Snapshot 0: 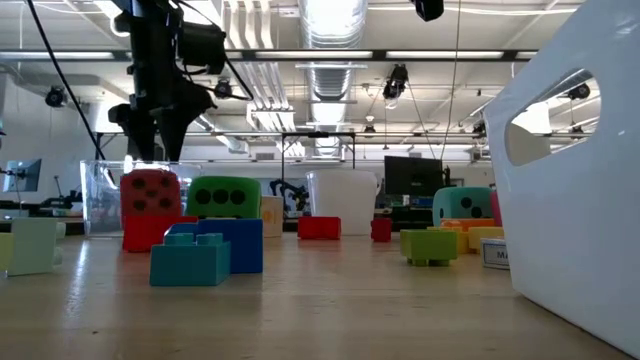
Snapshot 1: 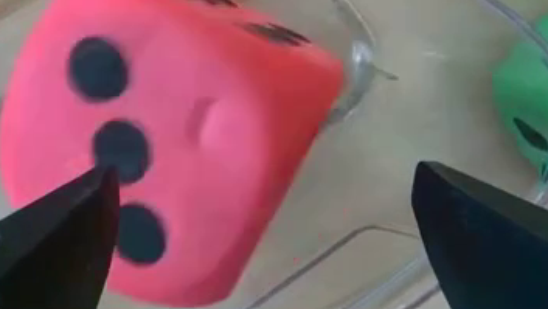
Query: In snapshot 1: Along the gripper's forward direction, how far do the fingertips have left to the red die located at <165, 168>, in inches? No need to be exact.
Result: 1 inch
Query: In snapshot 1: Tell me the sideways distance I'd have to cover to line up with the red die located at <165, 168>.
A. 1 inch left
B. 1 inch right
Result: A
